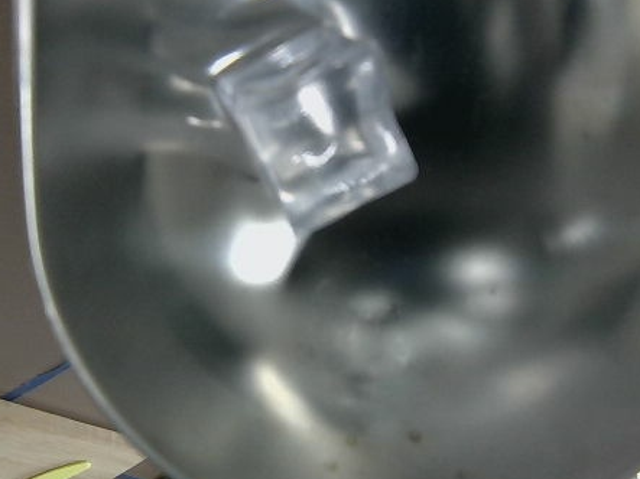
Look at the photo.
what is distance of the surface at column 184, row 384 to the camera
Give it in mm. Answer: approximately 131 mm
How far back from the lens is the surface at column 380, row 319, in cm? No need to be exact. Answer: approximately 16 cm
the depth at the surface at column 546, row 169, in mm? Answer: approximately 169 mm
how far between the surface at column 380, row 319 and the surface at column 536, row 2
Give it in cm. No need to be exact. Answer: approximately 9 cm
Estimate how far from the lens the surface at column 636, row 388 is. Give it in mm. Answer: approximately 137 mm
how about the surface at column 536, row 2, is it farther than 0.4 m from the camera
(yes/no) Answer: no
